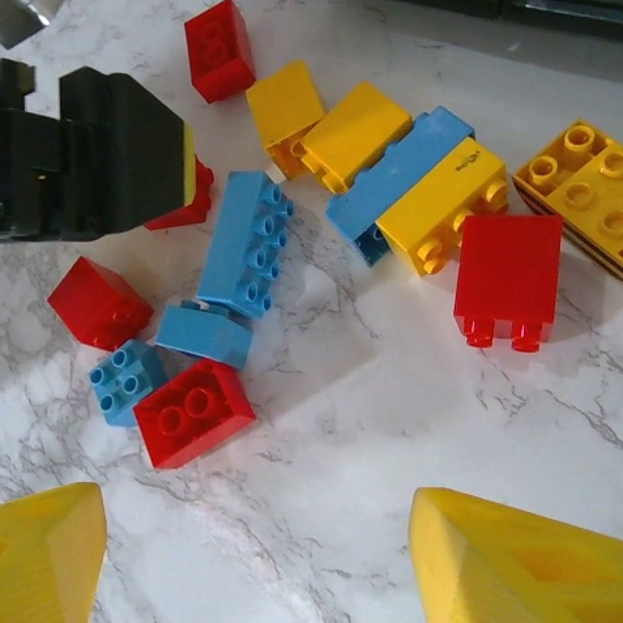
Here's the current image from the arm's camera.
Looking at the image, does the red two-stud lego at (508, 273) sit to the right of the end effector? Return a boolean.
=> True
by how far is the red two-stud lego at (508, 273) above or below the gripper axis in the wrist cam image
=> 1.1 centimetres up.
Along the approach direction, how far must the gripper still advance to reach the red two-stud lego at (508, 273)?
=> 9.8 centimetres.
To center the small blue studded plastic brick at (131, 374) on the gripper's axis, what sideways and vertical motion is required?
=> 6.3 centimetres left / 6.0 centimetres down.
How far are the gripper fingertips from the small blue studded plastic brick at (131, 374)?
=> 17.1 centimetres.
